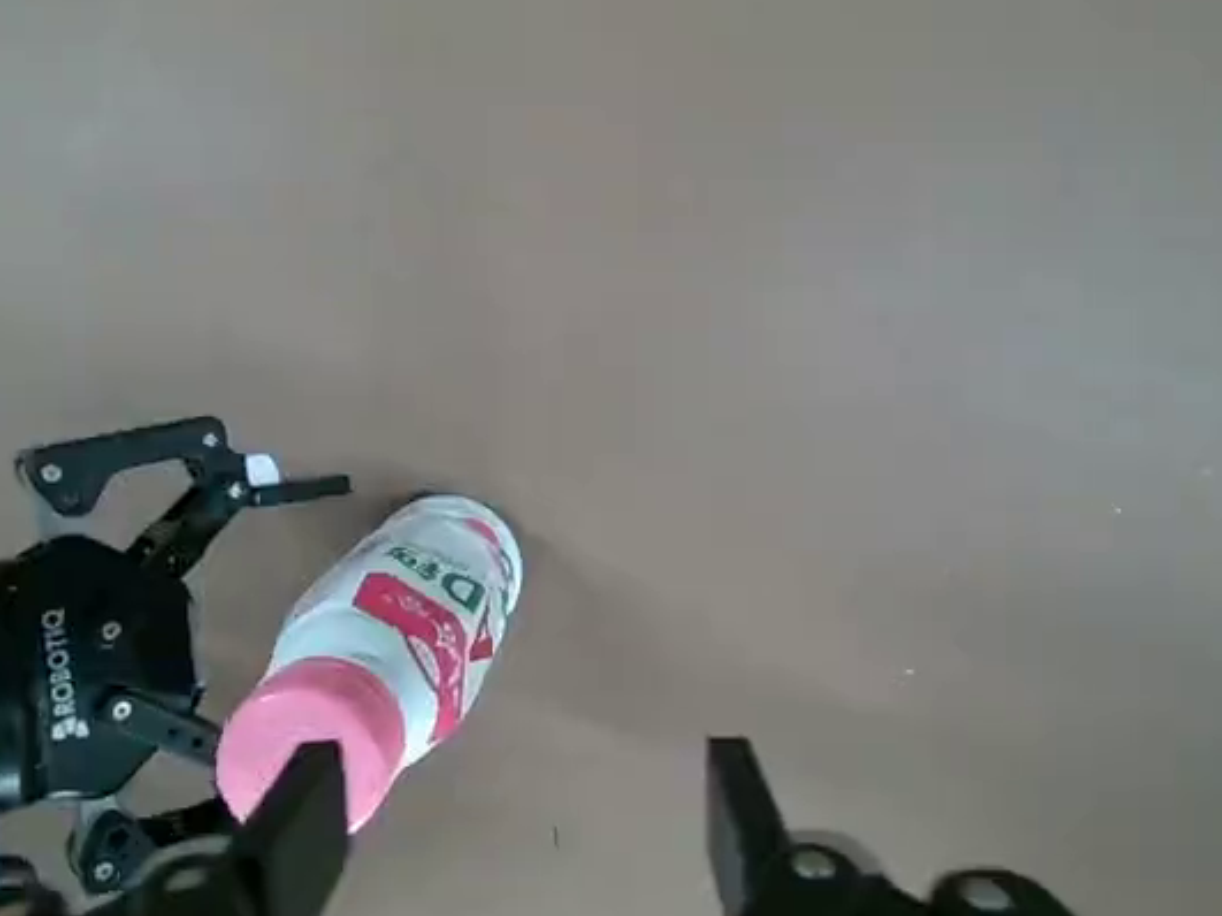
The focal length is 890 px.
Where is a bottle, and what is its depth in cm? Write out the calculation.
Location: (385, 650)
Endpoints: (287, 618), (460, 720)
Size in pixels = √((460 - 287)² + (720 - 618)²) = 201 px
Real size ≈ 5.4 cm
Depth = focal length · real size / size in pixels = 890 · 5.4 / 201 = 23.9 cm
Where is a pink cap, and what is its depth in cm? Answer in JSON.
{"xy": [314, 700], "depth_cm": 19.6}
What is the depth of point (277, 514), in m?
0.397
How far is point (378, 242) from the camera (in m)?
0.384
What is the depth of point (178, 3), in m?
0.377
